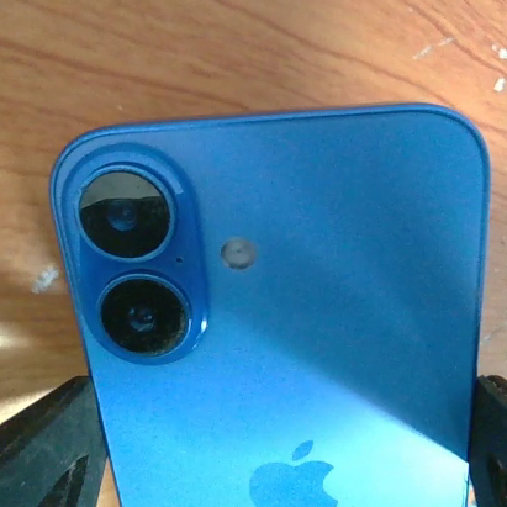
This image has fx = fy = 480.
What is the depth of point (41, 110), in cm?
8.2
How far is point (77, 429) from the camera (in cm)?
8.3
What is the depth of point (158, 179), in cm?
7.4
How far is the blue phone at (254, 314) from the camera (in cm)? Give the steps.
Physical size ≈ 7.0 cm
Edge pixels: (77, 314), (480, 314)
Apparent size = 480 - 77 = 403 px
Depth = focal length * physical size / apparent size = 480 * 7.0 / 403 = 8.3 cm
